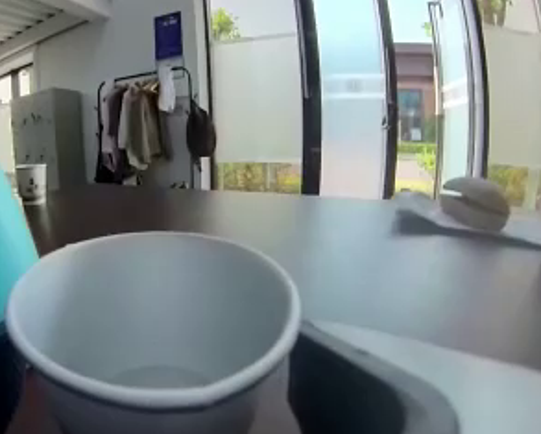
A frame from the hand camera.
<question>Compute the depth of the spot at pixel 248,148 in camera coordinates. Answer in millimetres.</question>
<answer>2676 mm.</answer>
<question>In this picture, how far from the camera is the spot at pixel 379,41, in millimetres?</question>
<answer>2264 mm.</answer>
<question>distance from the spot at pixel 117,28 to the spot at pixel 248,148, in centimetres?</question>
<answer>186.8 cm.</answer>
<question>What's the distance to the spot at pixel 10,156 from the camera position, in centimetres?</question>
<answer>316.4 cm.</answer>
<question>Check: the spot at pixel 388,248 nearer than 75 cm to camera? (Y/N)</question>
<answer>Y.</answer>
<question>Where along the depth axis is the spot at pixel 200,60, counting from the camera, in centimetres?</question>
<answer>226.8 cm.</answer>
